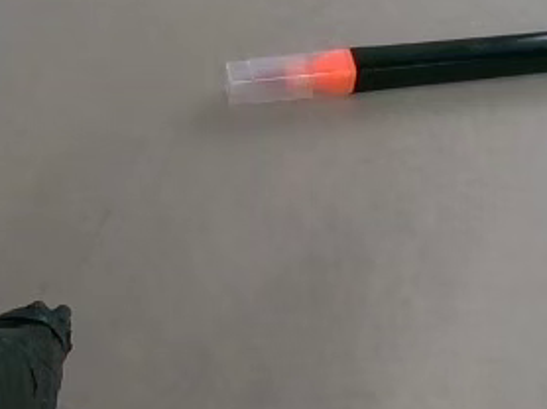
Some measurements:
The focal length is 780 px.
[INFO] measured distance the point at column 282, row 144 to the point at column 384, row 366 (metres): 0.058
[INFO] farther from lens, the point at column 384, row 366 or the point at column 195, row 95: point at column 195, row 95
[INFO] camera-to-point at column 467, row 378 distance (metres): 0.145
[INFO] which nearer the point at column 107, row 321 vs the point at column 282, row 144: point at column 107, row 321
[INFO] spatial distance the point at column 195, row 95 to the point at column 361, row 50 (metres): 0.040
